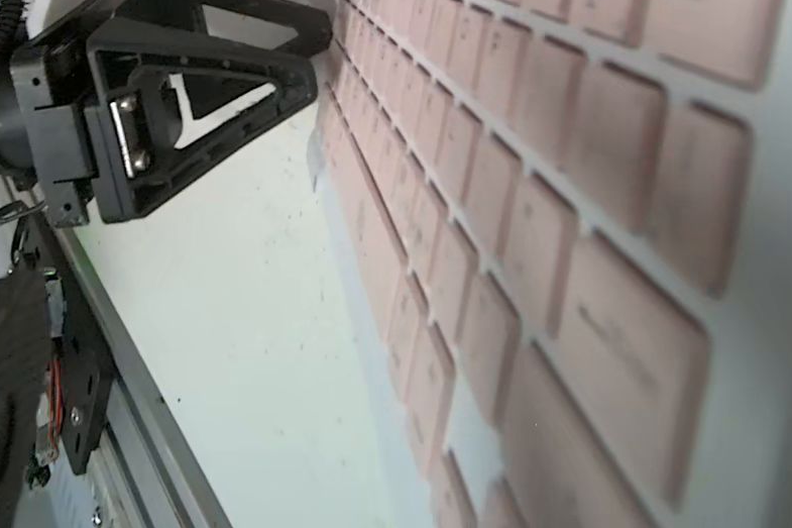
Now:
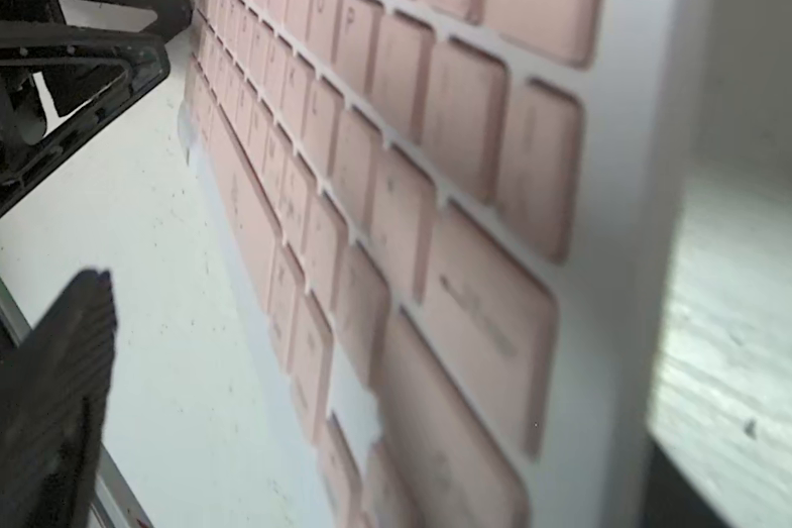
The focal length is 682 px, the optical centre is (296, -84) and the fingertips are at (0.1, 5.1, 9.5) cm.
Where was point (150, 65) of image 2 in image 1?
[299, 87]
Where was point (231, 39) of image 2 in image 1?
[368, 68]
